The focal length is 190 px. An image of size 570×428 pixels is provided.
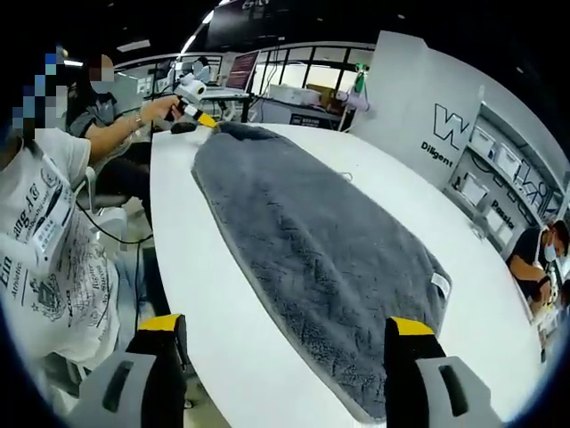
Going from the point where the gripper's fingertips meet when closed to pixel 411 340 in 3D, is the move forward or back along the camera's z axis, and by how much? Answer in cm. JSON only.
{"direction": "back", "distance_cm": 6.2}

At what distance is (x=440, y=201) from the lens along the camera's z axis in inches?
24.93

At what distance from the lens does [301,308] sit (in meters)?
0.179

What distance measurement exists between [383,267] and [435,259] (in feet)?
0.533

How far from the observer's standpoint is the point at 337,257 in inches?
9.61

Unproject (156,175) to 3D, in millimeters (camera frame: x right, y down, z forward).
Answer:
(-268, -113, 311)

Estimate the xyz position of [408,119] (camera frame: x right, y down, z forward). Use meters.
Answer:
(1.671, -1.507, 1.828)

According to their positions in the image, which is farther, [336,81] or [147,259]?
[336,81]

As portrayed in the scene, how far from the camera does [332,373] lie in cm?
13.2

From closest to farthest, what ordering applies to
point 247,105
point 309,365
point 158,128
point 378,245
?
1. point 309,365
2. point 378,245
3. point 247,105
4. point 158,128

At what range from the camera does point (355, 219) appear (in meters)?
0.320

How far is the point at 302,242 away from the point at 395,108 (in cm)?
277.6

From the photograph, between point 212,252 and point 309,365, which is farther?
point 212,252

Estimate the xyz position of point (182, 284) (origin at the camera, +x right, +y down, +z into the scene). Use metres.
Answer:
(-0.111, 0.059, 0.173)

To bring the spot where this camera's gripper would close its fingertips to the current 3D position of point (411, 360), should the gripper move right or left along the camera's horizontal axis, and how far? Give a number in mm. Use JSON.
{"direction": "right", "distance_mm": 43}

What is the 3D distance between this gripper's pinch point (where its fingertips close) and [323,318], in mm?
65

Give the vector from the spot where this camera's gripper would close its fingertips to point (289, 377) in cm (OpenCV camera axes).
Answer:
(-0.8, 7.6, 0.1)

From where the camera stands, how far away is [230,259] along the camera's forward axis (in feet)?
0.694

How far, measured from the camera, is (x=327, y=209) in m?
0.324

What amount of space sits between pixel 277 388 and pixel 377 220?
1.068ft

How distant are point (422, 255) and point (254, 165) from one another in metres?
0.389

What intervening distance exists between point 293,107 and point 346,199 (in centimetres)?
210.9

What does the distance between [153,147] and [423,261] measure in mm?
714

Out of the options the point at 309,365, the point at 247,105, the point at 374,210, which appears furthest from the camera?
the point at 247,105

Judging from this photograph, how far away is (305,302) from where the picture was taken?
0.185m

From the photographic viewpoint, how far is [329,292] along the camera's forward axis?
198 mm
